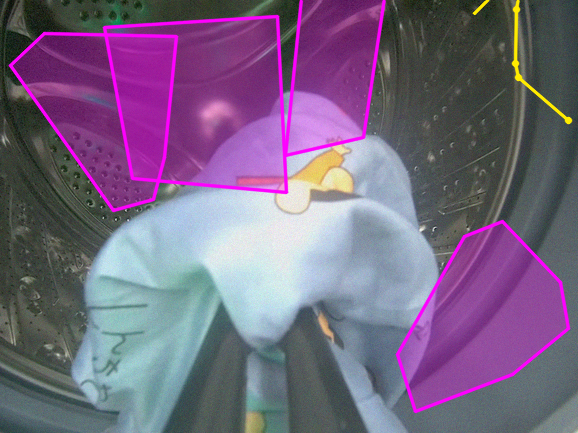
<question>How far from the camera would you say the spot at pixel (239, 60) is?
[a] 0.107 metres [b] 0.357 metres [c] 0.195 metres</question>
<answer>[b] 0.357 metres</answer>
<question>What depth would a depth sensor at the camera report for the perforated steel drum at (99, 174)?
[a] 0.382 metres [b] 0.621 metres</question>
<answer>[a] 0.382 metres</answer>
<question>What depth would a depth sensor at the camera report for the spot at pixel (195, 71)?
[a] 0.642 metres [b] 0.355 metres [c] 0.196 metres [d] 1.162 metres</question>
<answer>[b] 0.355 metres</answer>
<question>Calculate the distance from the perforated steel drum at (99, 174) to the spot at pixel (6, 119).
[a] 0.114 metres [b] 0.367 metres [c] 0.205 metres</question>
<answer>[a] 0.114 metres</answer>
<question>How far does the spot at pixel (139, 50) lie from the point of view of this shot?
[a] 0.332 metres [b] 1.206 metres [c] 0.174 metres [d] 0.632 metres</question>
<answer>[a] 0.332 metres</answer>
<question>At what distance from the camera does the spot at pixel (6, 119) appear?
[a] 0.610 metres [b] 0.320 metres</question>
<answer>[b] 0.320 metres</answer>
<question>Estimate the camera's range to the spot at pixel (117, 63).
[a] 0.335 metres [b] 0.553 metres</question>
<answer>[a] 0.335 metres</answer>
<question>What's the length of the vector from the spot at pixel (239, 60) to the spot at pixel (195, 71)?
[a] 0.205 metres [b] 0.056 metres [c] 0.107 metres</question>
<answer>[b] 0.056 metres</answer>
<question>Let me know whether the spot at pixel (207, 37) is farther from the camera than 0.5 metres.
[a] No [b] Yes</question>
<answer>[a] No</answer>
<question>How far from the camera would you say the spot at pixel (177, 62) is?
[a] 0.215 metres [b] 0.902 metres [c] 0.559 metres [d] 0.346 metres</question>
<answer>[d] 0.346 metres</answer>
